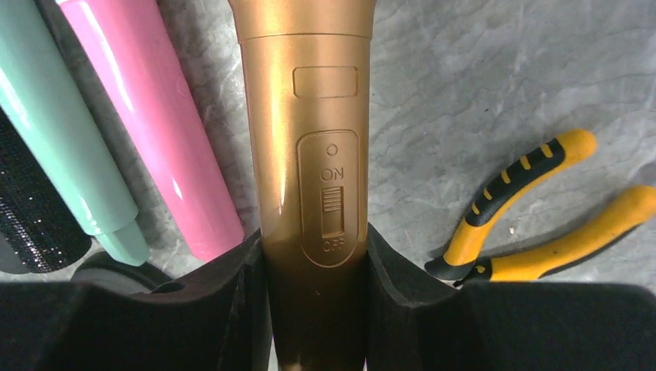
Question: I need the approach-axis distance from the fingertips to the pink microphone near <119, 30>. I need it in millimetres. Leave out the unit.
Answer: 49

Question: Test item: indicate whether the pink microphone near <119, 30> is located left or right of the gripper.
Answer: left

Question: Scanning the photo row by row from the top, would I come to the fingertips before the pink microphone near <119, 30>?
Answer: no

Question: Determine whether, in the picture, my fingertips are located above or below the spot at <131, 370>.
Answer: above

